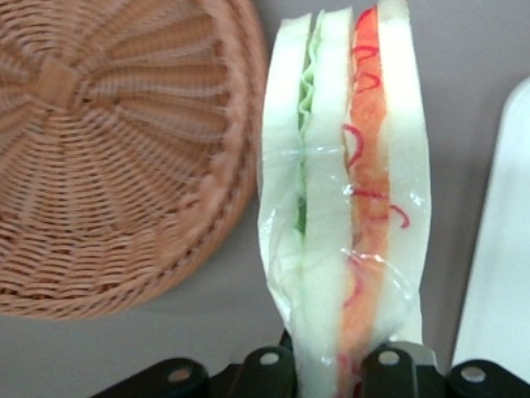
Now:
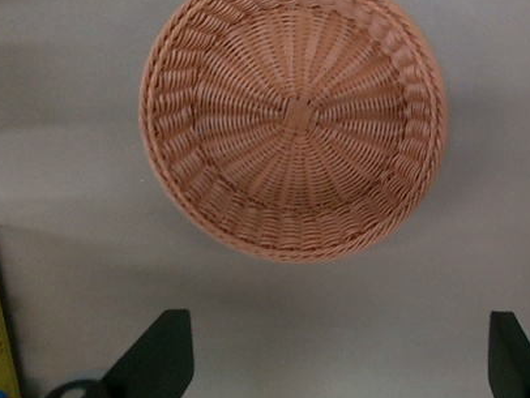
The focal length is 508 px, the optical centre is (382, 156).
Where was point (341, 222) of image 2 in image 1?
[104, 262]
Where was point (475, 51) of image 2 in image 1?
hidden
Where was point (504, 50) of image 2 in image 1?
hidden
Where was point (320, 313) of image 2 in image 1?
[78, 395]
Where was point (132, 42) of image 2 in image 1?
out of view
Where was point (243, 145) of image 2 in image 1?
out of view
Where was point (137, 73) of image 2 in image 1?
out of view
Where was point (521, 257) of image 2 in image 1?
hidden
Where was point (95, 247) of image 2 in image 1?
out of view
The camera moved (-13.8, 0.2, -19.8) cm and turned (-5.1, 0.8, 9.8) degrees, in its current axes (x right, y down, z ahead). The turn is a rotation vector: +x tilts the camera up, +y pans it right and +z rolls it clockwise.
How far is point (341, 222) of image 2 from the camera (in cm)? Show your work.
Match in image 1: (104, 262)
Lens distortion: small
Without the rotation = (104, 262) rotated by (5.1, -0.8, -9.8) degrees = (118, 262)
Shift in x = 118 − 341 = -223 px
Pixels from centre = 118 − 382 = -264 px
Depth = (focal length × move right − pixels from centre × move ahead) / shift = (508 × (-13.8) − (-264) × (-19.8)) / (-223) = (-7010.4 − 5227.2) / (-223) = -12237.6 / (-223) = 54.9 cm
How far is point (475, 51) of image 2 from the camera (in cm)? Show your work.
Match in image 1: hidden, so can't triangulate
Depth by eye ≈ 52.8 cm
